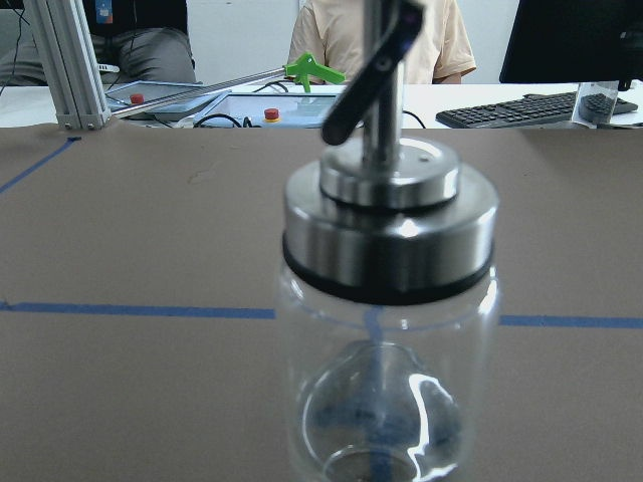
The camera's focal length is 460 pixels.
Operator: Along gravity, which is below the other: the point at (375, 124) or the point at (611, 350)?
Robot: the point at (611, 350)
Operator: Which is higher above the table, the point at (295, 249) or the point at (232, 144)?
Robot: the point at (295, 249)
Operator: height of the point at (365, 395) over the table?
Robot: 3.3 inches
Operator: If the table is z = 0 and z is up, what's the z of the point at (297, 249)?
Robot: 6.1 inches
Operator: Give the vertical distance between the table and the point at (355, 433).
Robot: 2.6 inches
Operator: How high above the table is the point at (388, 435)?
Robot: 2.4 inches
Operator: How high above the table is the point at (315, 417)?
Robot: 2.8 inches
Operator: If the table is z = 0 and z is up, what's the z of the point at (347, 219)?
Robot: 6.5 inches
